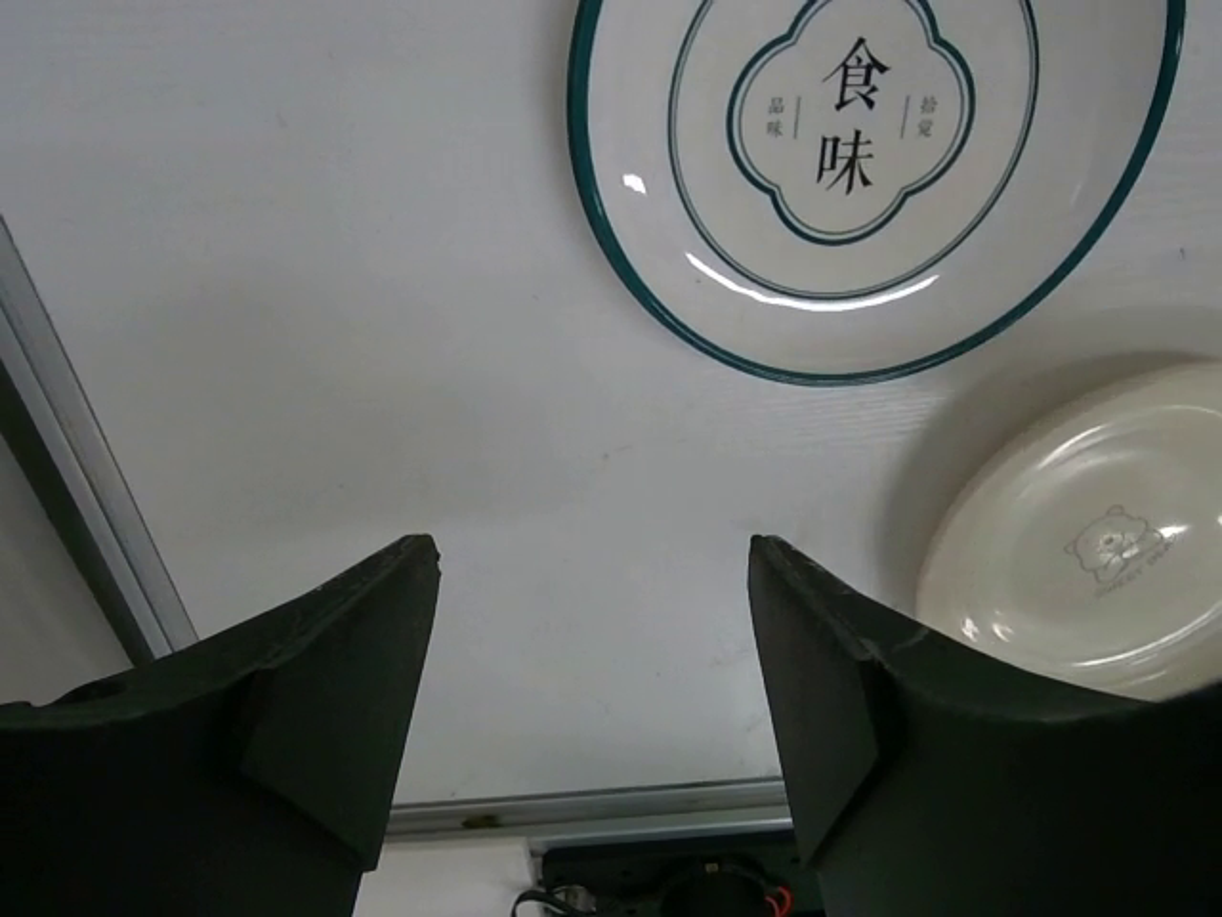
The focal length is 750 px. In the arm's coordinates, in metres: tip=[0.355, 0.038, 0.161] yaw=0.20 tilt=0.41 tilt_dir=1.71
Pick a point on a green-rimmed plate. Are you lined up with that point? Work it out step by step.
Green-rimmed plate: at (869, 182)
Going straight down, the gripper lands at: (590, 335)
Offset right in the image ~ 0.095 m
Offset up in the image ~ 0.053 m
Image right, in the arm's axes = (cos(yaw), sin(yaw)) = (cos(0.20), sin(0.20)) = (0.980, 0.199)
Image up, in the arm's axes = (-sin(yaw), cos(yaw)) = (-0.199, 0.980)
Move = offset right * image right + offset up * image up = 0.095 * (0.980, 0.199) + 0.053 * (-0.199, 0.980) = (0.083, 0.071) m
New position = tip + move = (0.355, 0.038) + (0.083, 0.071) = (0.438, 0.109) m
Distance to move = sqrt(0.083**2 + 0.071**2) = 0.109 m
Lined up (within 0.02 m)? 0.109 >= 0.02, so no
